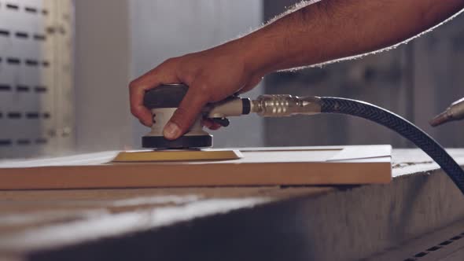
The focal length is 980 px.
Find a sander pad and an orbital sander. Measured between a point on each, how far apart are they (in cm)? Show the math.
Sander pad: pixel (177, 156), depth: about 111.7 cm
Orbital sander: pixel (193, 136), depth: about 118.2 cm
Offset in the image plane: about 2.7 cm
Depth offset = 118.2 - 111.7 = 6.5 cm
Straight-line distance = sqrt(offset in the image plane^2 + depth offset^2) = sqrt(2.7^2 + 6.5^2) = 7.0 cm
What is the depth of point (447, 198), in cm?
125.3
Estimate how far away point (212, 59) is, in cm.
121.2
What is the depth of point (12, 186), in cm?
102.4
